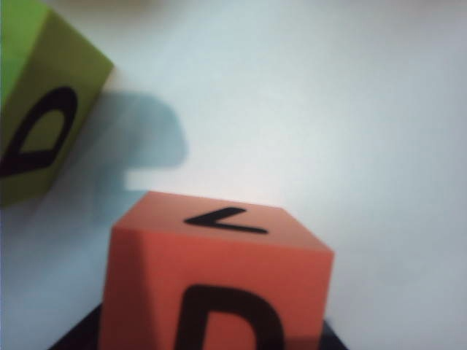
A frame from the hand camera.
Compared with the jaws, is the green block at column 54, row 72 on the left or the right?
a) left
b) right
a)
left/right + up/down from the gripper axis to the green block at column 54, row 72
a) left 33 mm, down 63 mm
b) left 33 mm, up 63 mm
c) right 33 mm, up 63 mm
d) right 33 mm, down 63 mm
b)
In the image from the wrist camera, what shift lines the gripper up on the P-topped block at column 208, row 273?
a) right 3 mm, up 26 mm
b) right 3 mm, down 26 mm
a)
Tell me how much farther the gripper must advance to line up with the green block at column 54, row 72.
12 mm
